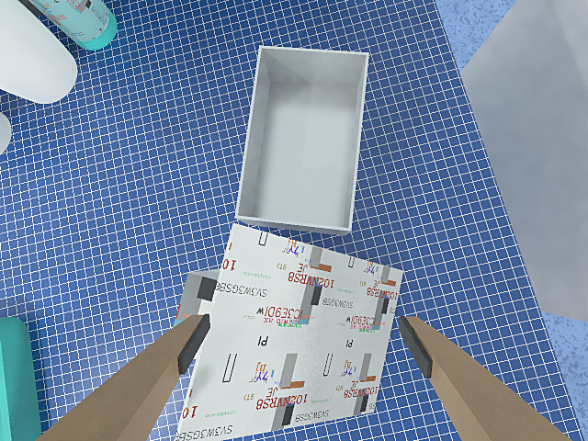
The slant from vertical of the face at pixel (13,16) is 1 deg.
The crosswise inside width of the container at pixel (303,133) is 9.7 centimeters.
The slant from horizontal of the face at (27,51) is 88 deg.
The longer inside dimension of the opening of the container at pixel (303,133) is 15.9 centimeters.
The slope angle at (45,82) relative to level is 84 deg.
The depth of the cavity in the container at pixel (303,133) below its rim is 5.5 centimeters.
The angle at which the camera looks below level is 82 deg.
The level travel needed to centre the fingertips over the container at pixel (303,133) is 13.8 centimeters.
